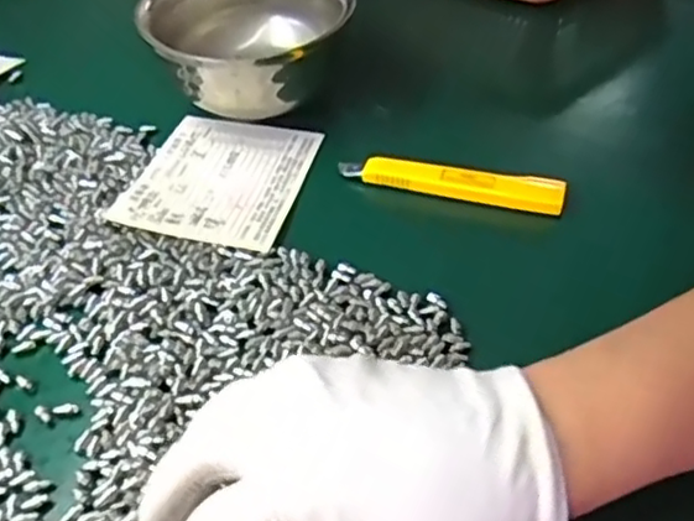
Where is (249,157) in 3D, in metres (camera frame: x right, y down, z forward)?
(-0.057, -0.061, 0.449)

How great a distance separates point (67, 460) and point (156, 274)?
0.098 metres

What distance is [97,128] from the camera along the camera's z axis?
0.474 meters

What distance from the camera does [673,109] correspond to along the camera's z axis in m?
0.454

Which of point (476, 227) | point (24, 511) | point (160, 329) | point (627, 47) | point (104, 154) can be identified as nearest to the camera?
point (24, 511)

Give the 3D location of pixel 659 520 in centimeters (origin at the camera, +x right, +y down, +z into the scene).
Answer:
(11.8, 9.8, 27.1)

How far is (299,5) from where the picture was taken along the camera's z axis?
19.14 inches

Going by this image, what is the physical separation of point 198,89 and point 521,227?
20.0cm

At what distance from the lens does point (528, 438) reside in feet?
0.742

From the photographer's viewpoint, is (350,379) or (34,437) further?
(34,437)

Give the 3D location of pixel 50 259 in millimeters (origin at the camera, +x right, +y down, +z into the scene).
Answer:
(-149, -1, 396)

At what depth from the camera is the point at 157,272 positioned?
37.9 centimetres

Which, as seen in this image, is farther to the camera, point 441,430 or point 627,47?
point 627,47

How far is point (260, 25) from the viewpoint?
1.602 feet

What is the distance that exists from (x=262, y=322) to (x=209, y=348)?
2.7 cm

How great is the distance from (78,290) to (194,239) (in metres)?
0.061

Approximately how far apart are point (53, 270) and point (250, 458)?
0.203m

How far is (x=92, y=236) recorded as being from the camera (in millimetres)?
400

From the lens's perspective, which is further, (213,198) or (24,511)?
(213,198)

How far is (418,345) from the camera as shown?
13.47 inches

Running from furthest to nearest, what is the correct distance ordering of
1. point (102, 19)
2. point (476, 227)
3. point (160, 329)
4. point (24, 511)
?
point (102, 19)
point (476, 227)
point (160, 329)
point (24, 511)

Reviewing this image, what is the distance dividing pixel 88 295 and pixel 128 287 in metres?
0.021

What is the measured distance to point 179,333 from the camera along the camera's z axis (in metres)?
0.356
